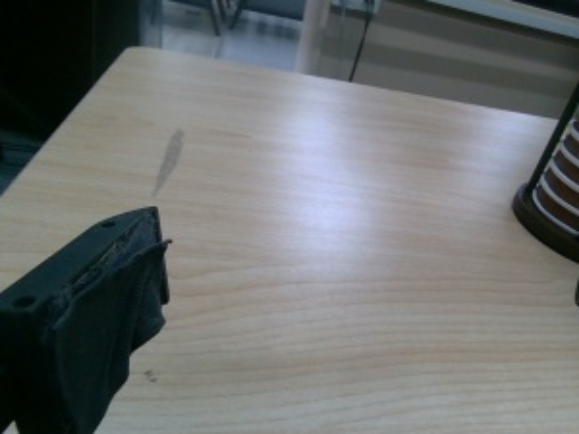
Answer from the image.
what's the real distance pixel column 35, row 58 to pixel column 456, row 18
[cm] Return JSON. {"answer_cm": 140.0}
what's the real distance pixel column 263, row 141 to pixel column 190, row 240
[cm] Return JSON. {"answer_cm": 13.2}
what's the real distance pixel column 572, row 398 to pixel column 545, row 373
[cm] Return JSON. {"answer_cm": 1.4}
Estimate the distance between the camera and pixel column 147, row 413. [cm] Return JSON. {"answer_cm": 14.8}
How far off is pixel column 35, row 58 from whoever took this picture in cm? Return JSON. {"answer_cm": 119.1}
